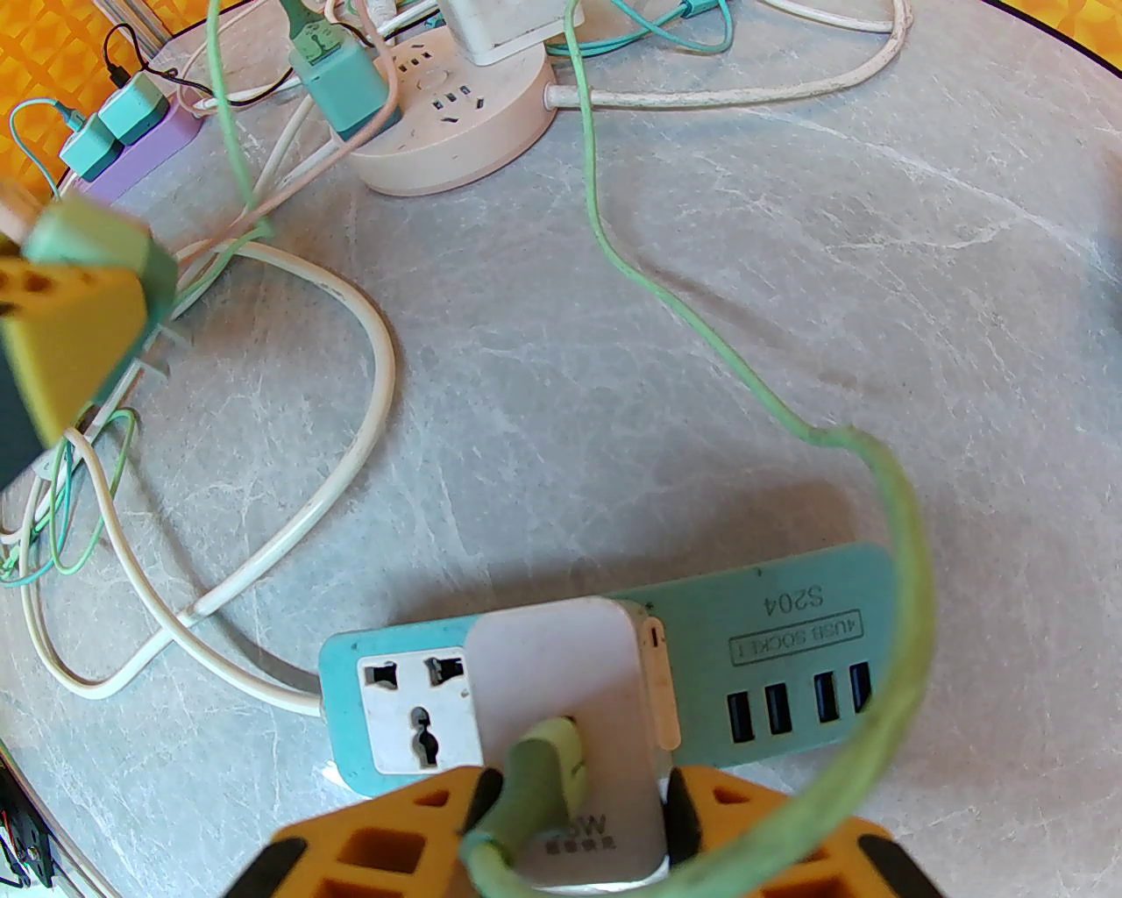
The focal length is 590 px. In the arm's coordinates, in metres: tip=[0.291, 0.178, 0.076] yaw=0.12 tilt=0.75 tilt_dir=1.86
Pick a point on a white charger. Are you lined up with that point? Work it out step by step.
White charger: pixel (562, 666)
Going straight down, the gripper lands at: (581, 774)
Gap right in the image ≈ -0.002 m
Gap up in the image ≈ 0.019 m
Image right, in the arm's axes = (cos(yaw), sin(yaw)) = (cos(0.12), sin(0.12)) = (0.993, 0.120)
Image up, in the arm's axes = (-sin(yaw), cos(yaw)) = (-0.120, 0.993)
Move = gap right * image right + gap up * image up = -0.002 * (0.993, 0.120) + 0.019 * (-0.120, 0.993) = (-0.004, 0.019) m
New position = tip + move = (0.291, 0.178) + (-0.004, 0.019) = (0.287, 0.197) m
Distance to move = sqrt((-0.004)^2 + 0.019^2) = 0.019 m
Lined up (within 0.02 m)? 0.019 < 0.02, so yes
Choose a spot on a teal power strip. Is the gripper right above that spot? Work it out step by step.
Teal power strip: pixel (789, 630)
Going straight down, the gripper lands at: (581, 774)
Gap right in the image ≈ 0.044 m
Gap up in the image ≈ 0.023 m
Image right, in the arm's axes = (cos(yaw), sin(yaw)) = (cos(0.12), sin(0.12)) = (0.993, 0.120)
Image up, in the arm's axes = (-sin(yaw), cos(yaw)) = (-0.120, 0.993)
Move = gap right * image right + gap up * image up = 0.044 * (0.993, 0.120) + 0.023 * (-0.120, 0.993) = (0.041, 0.028) m
New position = tip + move = (0.291, 0.178) + (0.041, 0.028) = (0.332, 0.206) m
Distance to move = sqrt(0.041^2 + 0.028^2) = 0.050 m
Lined up (within 0.02 m)? 0.050 >= 0.02, so no
